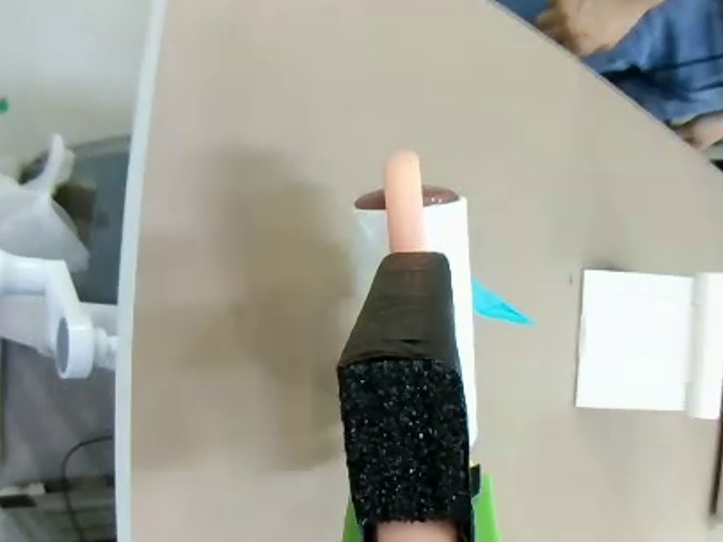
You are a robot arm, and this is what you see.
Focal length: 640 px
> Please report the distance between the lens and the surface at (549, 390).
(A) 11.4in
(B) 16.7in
B
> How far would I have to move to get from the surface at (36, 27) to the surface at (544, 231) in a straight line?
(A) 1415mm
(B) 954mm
B
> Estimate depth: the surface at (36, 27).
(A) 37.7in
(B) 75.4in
A
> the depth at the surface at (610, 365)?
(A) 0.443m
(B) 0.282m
A
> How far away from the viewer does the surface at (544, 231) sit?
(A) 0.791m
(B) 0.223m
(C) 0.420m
C
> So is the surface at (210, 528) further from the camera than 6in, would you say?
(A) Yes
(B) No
A
